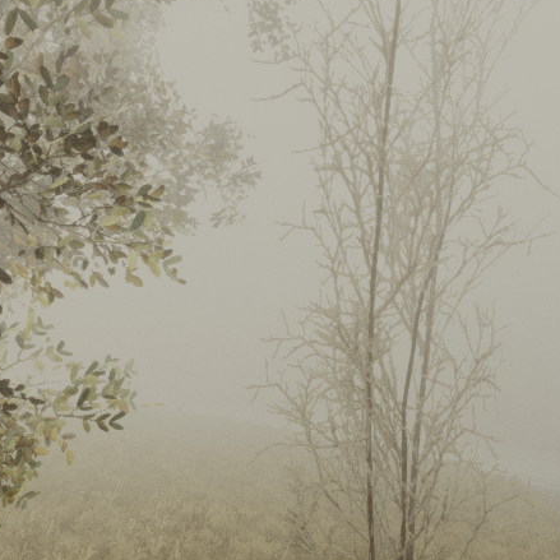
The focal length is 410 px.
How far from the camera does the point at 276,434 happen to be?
31208 millimetres

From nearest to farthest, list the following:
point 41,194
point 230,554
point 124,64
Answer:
point 41,194 → point 124,64 → point 230,554

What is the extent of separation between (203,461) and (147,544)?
929 cm

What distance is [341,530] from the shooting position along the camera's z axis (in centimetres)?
1054

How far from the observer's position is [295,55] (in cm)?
551

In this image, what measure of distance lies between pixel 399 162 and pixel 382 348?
2.93m

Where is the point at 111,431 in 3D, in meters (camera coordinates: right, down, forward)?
(-8.71, 7.92, 22.08)

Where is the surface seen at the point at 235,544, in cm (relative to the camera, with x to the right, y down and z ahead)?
(-90, 553, 870)

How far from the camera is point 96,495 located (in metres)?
11.3

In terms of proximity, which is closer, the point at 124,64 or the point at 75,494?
the point at 124,64

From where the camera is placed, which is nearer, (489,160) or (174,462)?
(489,160)

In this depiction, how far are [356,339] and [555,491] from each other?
25.6 m

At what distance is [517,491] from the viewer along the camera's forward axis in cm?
1829

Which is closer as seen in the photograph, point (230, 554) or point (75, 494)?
point (230, 554)

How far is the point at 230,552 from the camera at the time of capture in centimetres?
871

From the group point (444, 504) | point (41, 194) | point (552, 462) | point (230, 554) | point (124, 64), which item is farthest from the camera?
point (552, 462)

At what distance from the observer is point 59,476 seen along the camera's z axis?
12.8m

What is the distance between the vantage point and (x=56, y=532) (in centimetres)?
871

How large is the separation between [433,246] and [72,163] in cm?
533

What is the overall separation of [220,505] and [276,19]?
11628 millimetres

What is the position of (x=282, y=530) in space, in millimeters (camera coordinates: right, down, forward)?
(98, 6102, 10048)
